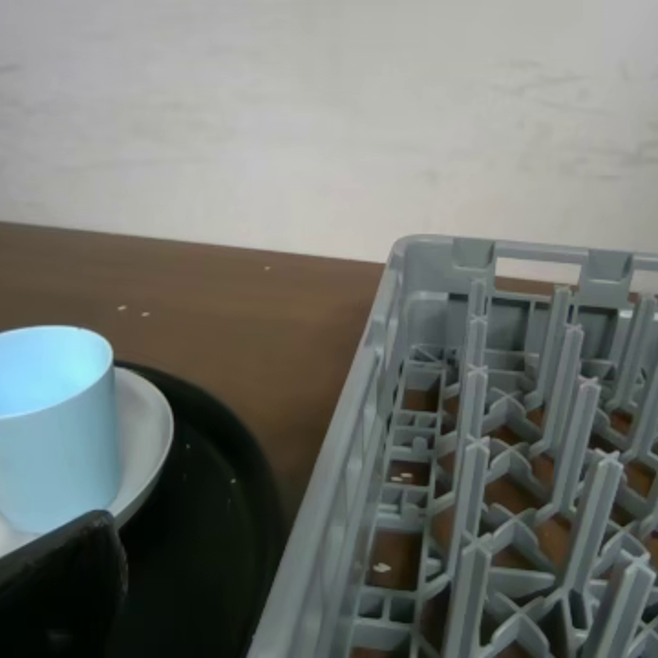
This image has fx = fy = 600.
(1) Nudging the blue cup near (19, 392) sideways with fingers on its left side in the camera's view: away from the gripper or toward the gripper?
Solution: toward the gripper
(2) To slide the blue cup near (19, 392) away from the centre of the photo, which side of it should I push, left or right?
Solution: right
